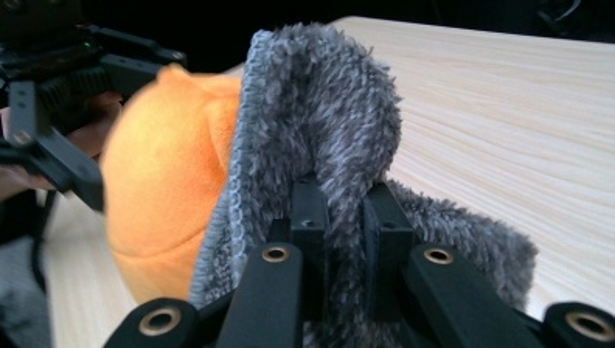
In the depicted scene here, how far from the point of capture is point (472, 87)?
38.0cm

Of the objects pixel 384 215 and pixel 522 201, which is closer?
pixel 384 215

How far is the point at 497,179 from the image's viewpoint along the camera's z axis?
0.876 feet

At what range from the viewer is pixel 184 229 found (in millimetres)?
123

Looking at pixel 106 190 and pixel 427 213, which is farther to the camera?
pixel 106 190

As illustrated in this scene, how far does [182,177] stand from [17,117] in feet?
0.310

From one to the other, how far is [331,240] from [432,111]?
315 millimetres

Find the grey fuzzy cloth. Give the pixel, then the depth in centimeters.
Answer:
(323, 106), 9.7 centimeters

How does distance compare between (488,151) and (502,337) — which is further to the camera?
(488,151)

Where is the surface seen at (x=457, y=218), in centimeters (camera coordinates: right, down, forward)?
(4.5, 1.3, 10.3)

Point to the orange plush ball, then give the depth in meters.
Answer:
(166, 182), 0.133 meters

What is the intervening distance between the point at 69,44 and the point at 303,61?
0.591 feet

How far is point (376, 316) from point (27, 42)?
23.0cm

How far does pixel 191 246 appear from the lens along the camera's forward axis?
0.391ft

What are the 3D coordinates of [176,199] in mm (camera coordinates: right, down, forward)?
(-52, 10, 134)

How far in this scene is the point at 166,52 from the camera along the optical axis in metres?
0.217

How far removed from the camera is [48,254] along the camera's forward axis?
31.3cm

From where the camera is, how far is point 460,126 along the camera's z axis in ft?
1.082

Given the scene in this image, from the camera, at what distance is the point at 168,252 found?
12.1 cm
